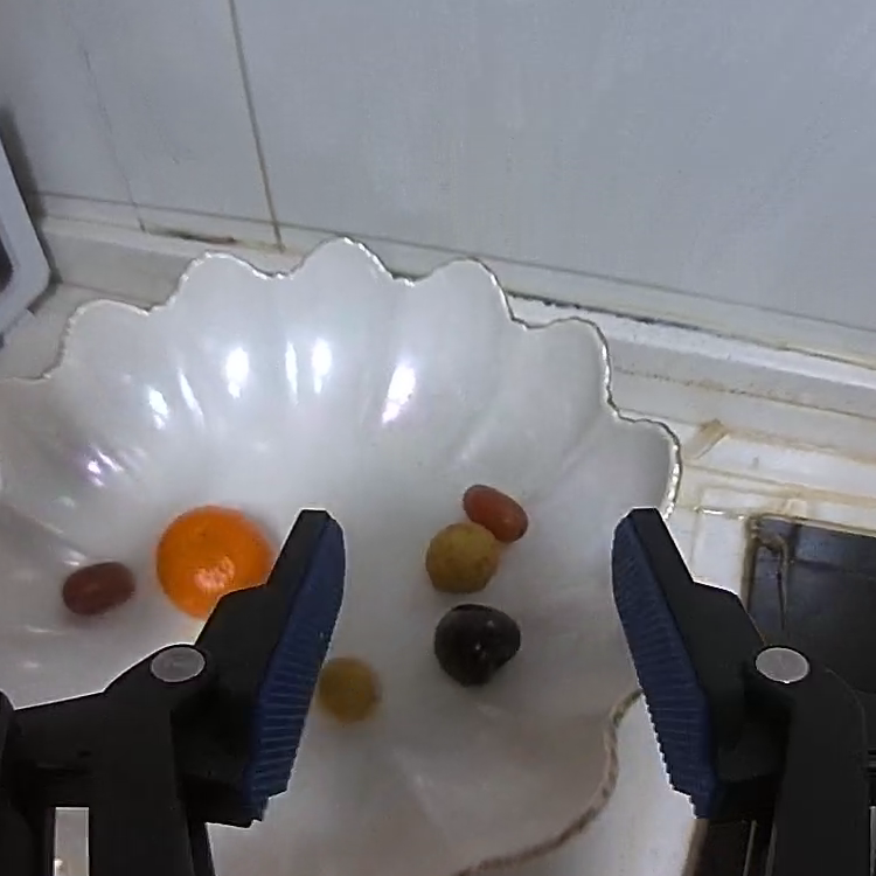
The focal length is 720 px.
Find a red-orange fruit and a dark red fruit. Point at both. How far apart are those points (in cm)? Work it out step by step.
Red-orange fruit: at (493, 512), depth ≈ 26.6 cm
Dark red fruit: at (97, 588), depth ≈ 24.3 cm
Difference in the image plane ≈ 15.9 cm
Depth difference = 26.6 − 24.3 = 2.3 cm
Straight-line distance = √(difference in the image plane² + depth difference²) = √(15.9² + 2.3²) = 16.1 cm
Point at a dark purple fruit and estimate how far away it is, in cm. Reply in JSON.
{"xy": [477, 644], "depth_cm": 22.2}
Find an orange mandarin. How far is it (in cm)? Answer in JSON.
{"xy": [213, 558], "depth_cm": 23.5}
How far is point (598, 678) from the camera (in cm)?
20.1
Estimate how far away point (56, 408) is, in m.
0.28
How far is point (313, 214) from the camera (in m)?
0.35
